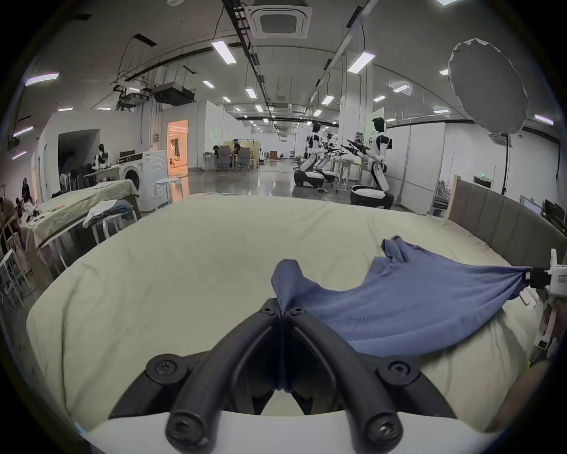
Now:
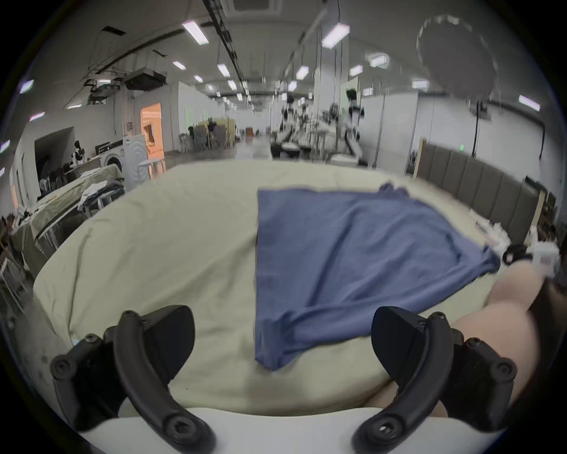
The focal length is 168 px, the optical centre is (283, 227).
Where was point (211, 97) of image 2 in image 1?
[238, 118]
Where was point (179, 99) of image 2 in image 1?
[206, 117]
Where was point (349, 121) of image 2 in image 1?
[377, 153]
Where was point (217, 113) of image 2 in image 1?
[243, 134]
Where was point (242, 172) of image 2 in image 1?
[260, 220]
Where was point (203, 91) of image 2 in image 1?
[230, 112]
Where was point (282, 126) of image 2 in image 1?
[306, 153]
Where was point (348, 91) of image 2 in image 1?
[375, 121]
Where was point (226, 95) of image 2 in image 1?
[253, 118]
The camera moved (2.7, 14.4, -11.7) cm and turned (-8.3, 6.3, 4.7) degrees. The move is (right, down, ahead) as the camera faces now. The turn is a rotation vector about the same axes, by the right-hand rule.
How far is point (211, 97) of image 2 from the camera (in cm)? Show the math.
Same point in image 1: (238, 118)
Lens distortion: too large to triangulate
Depth ≈ 589.9 cm
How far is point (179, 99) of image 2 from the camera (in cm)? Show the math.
Same point in image 1: (206, 117)
Lens distortion: too large to triangulate
Depth ≈ 458.7 cm
